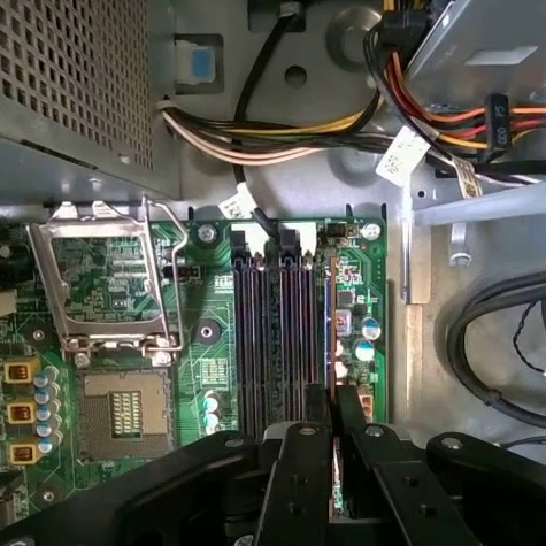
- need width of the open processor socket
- 0.040 metres
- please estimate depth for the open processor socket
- 0.203 metres
